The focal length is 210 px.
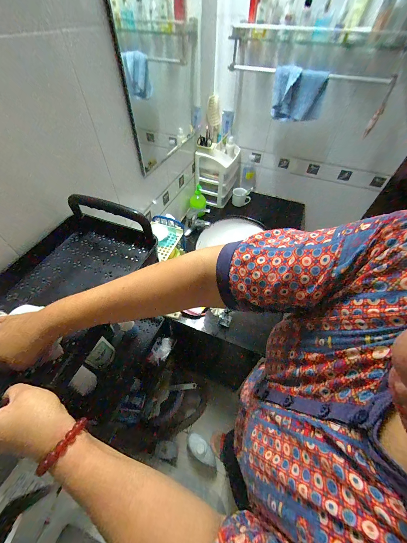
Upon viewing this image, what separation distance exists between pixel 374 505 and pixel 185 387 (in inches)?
40.29

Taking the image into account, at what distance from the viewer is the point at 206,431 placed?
118.8cm

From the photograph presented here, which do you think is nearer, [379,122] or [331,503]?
[331,503]

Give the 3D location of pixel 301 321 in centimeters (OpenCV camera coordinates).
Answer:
(12.4, 6.3, 27.1)

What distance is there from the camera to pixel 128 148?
0.937 m

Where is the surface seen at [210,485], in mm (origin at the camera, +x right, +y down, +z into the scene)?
(31, 962, 963)

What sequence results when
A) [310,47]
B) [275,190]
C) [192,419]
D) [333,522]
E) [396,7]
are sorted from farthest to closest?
[275,190] → [192,419] → [310,47] → [396,7] → [333,522]

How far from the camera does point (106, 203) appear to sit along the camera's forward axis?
0.409 metres

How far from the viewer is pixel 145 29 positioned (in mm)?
957

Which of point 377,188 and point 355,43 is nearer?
point 355,43

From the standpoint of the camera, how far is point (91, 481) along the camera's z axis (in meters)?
0.228

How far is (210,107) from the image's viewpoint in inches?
42.64

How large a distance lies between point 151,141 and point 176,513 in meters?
1.588

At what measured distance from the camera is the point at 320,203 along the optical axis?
117.8 cm

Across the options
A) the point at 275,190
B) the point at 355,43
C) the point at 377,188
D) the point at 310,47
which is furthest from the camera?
the point at 275,190

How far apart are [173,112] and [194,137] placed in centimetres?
16.5

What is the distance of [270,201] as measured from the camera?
131.6 cm

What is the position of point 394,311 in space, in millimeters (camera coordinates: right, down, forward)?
(161, 34, 180)

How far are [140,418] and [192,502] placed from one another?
2.982 feet

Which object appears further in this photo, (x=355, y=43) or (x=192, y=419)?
(x=192, y=419)

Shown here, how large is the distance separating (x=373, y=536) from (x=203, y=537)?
192mm

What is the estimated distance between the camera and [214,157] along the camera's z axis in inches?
40.71

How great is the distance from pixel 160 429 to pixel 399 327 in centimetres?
117.9
